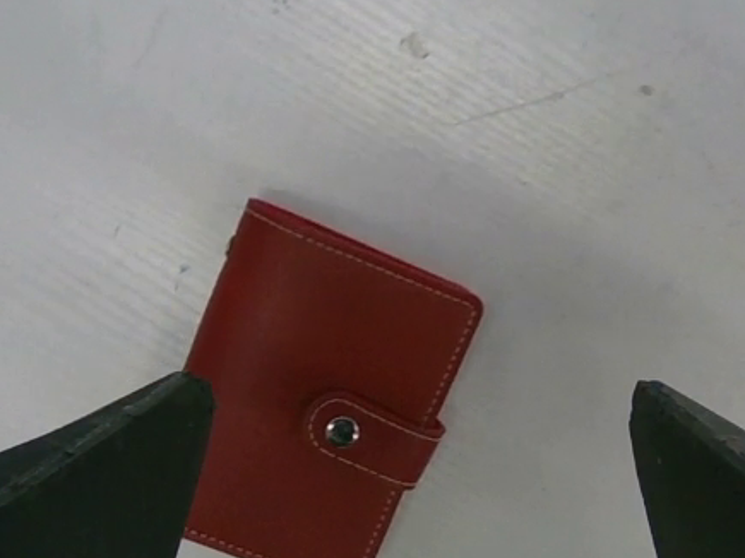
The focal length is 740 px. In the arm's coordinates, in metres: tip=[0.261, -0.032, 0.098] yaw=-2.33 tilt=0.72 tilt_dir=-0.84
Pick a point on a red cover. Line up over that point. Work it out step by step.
Red cover: pixel (336, 332)
Going straight down, the gripper lands at: (407, 323)
Gap right in the picture ≈ -0.021 m
Gap up in the picture ≈ -0.003 m
Picture right, in the arm's axes = (cos(yaw), sin(yaw)) = (cos(-2.33), sin(-2.33)) = (-0.688, -0.725)
Picture up, in the arm's axes = (-sin(yaw), cos(yaw)) = (0.725, -0.688)
Move = gap right · picture right + gap up · picture up = -0.021 · (-0.688, -0.725) + (-0.003) · (0.725, -0.688) = (0.012, 0.017) m
Goal = tip + move = (0.261, -0.032) + (0.012, 0.017) = (0.273, -0.015) m
Length of the move = √(0.012² + 0.017²) = 0.021 m
Lined up already (within 0.02 m)? 0.021 ≥ 0.02, so no
